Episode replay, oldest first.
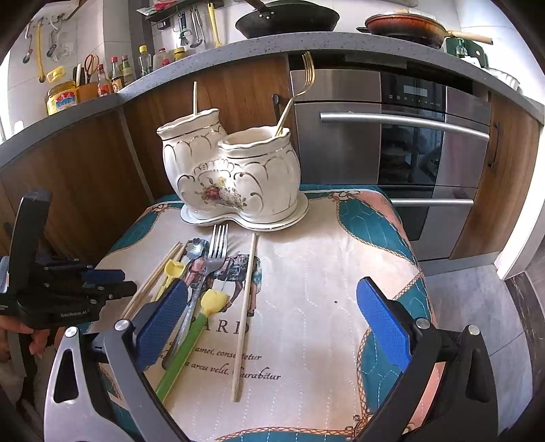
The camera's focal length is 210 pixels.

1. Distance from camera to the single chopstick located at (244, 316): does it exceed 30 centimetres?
no
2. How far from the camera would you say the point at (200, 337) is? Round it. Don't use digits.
sixteen centimetres
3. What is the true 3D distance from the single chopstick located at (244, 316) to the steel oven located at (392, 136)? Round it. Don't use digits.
forty-eight centimetres
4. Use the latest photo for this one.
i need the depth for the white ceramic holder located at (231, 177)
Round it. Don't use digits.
twenty-one centimetres
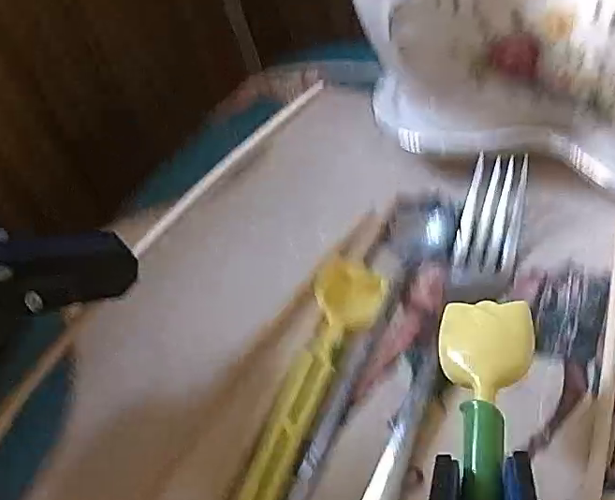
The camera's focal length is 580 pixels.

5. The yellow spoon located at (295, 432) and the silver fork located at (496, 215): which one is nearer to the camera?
the yellow spoon
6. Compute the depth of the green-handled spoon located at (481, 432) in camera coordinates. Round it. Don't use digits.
twelve centimetres
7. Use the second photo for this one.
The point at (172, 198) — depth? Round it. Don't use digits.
thirty centimetres
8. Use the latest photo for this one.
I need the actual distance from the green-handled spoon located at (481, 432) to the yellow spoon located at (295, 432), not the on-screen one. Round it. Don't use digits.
seven centimetres
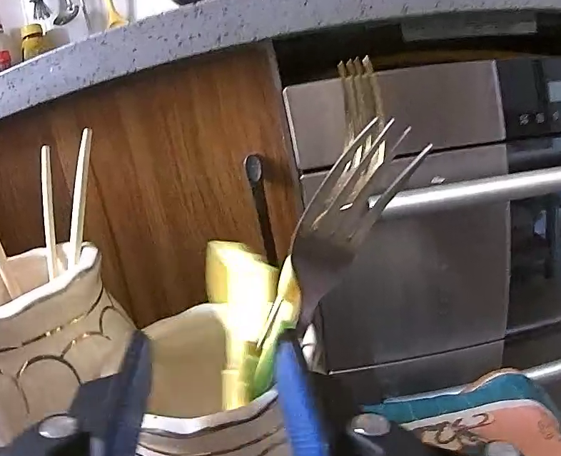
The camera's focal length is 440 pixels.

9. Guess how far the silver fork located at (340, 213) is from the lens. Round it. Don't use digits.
fourteen centimetres
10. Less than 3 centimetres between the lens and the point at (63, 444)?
no
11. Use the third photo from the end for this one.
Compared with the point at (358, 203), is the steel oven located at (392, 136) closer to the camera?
no
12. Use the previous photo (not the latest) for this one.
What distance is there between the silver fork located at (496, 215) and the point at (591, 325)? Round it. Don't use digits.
six centimetres
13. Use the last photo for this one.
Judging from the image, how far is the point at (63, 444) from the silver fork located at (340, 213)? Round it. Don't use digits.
eleven centimetres
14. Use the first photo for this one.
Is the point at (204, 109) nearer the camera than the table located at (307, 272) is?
no
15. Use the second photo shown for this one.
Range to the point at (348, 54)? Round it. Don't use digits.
thirty-five centimetres
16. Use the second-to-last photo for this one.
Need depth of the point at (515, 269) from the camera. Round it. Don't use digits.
nineteen centimetres
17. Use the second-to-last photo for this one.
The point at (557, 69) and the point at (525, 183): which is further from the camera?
the point at (525, 183)
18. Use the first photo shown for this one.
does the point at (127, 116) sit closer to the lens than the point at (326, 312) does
no
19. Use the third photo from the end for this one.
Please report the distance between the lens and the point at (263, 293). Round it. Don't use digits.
nineteen centimetres
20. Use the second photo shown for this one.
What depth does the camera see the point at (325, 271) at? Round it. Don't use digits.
twenty-one centimetres
